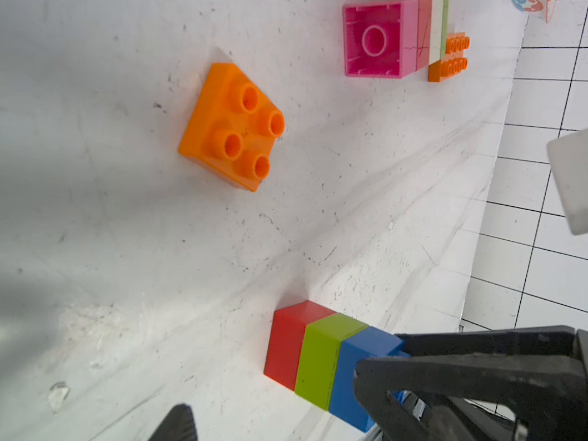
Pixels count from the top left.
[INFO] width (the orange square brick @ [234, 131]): 3.1 cm.
